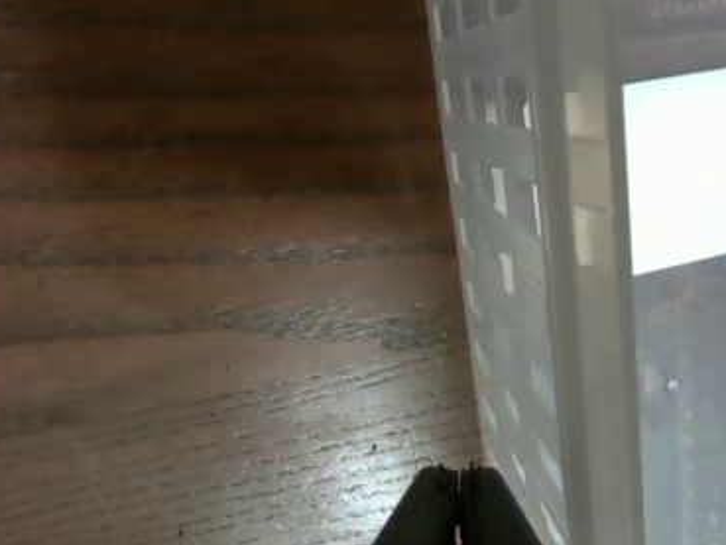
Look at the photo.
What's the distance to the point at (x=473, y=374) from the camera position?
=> The z-distance from the camera to the point at (x=473, y=374) is 6.0 inches.
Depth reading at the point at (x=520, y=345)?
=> Looking through the camera, the point at (x=520, y=345) is about 5.5 inches away.
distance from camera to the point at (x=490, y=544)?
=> By my estimate, the point at (x=490, y=544) is 2.6 inches from the camera.
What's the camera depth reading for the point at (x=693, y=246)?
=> Relative to the camera, the point at (x=693, y=246) sits at a depth of 5.9 inches.
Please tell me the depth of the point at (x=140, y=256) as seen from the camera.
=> In this image, the depth of the point at (x=140, y=256) is roughly 5.4 inches.
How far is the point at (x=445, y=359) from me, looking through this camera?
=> The camera sees the point at (x=445, y=359) at a depth of 5.9 inches.
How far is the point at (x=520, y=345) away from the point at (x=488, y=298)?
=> The estimated distance from the point at (x=488, y=298) to the point at (x=520, y=345) is 0.5 inches.
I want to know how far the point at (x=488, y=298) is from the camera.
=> The point at (x=488, y=298) appears at a camera distance of 5.5 inches.
